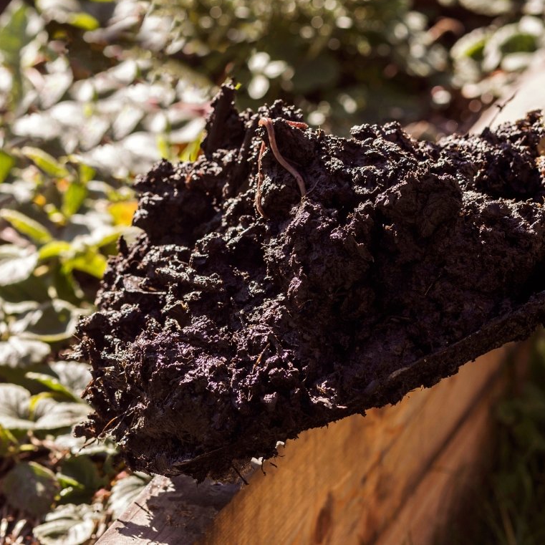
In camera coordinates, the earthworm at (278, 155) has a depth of 32.1 in.
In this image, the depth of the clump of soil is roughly 31.2 in.
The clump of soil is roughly 7.1 in across.
